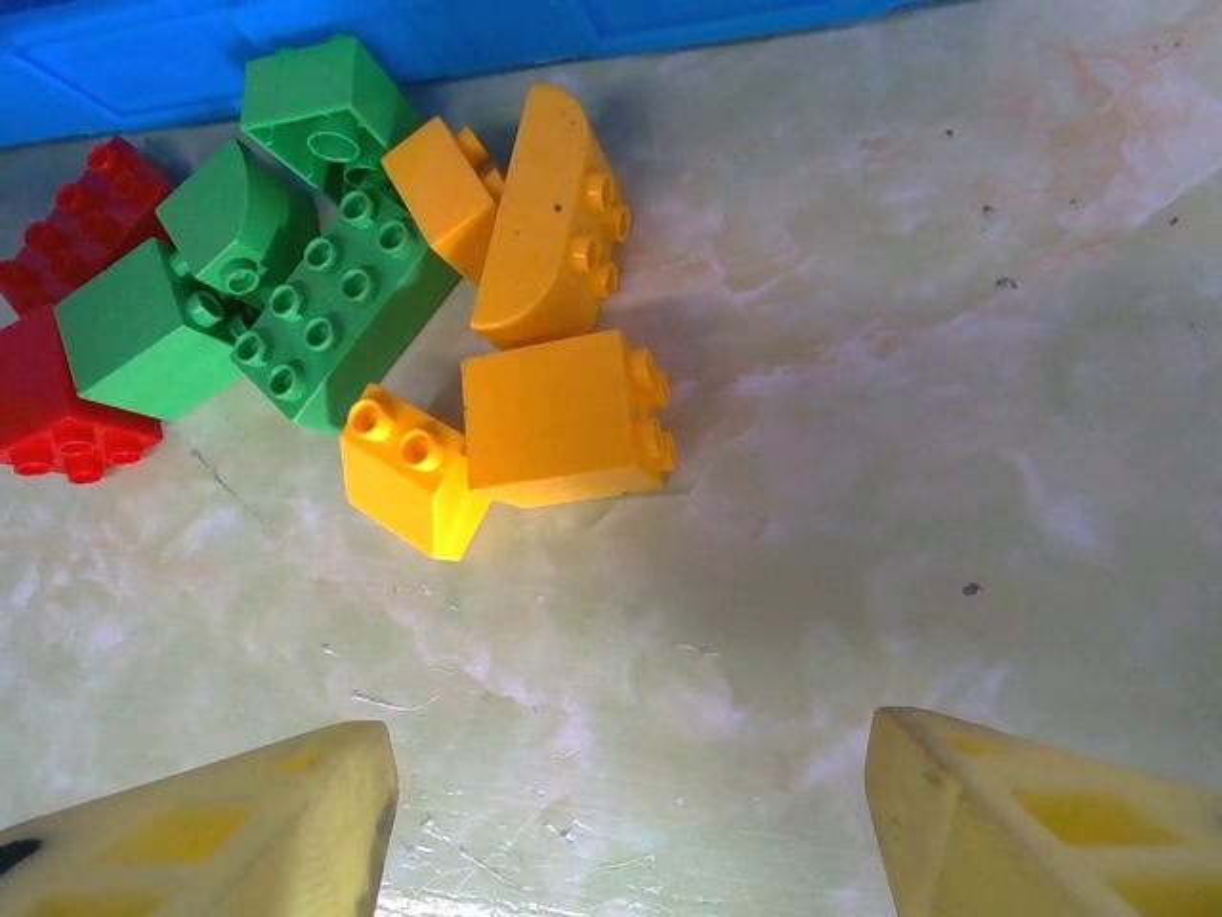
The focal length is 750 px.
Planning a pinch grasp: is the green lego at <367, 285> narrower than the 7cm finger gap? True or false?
True
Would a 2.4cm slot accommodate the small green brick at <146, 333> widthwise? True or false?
False
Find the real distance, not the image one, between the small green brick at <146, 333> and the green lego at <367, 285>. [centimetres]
I get 6.6cm.
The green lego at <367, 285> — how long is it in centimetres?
Estimated 5.9cm.
